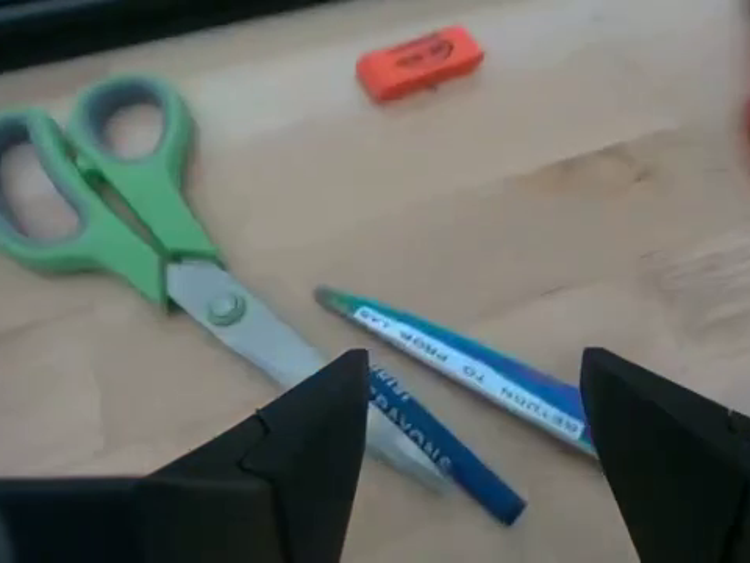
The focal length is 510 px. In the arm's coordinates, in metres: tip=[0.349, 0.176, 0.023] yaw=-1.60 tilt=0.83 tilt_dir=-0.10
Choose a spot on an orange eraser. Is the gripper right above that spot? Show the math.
Orange eraser: pixel (419, 58)
Going straight down, the gripper lands at: (459, 414)
Gap right in the image ~ -0.013 m
Gap up in the image ~ 0.135 m
Image right, in the arm's axes = (cos(yaw), sin(yaw)) = (cos(-1.60), sin(-1.60)) = (-0.029, -1.000)
Image up, in the arm's axes = (-sin(yaw), cos(yaw)) = (1.000, -0.029)
Move = gap right * image right + gap up * image up = -0.013 * (-0.029, -1.000) + 0.135 * (1.000, -0.029) = (0.135, 0.009) m
Goal = tip + move = (0.349, 0.176) + (0.135, 0.009) = (0.484, 0.185) m
Length of the move = sqrt(0.135**2 + 0.009**2) = 0.135 m
Lined up (within 0.02 m)? 0.135 >= 0.02, so no
